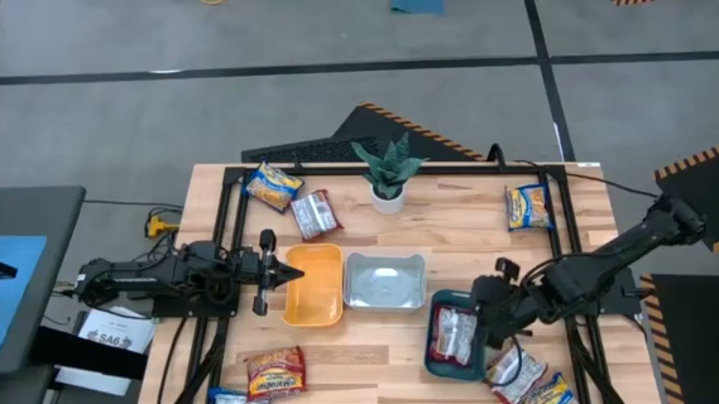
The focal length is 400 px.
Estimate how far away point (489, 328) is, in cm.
76.9
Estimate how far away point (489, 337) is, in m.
0.77
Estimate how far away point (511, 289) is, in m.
0.76
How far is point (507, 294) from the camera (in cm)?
76.3
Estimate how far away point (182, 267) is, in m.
0.85
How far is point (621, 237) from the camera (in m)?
0.66
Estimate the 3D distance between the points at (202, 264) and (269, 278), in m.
0.14
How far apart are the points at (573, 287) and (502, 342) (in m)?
0.20
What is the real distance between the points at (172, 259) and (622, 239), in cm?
87.3
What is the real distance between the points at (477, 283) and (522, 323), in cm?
12.6
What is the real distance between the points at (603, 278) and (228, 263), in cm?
80.9
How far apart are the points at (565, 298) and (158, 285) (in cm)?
84.5
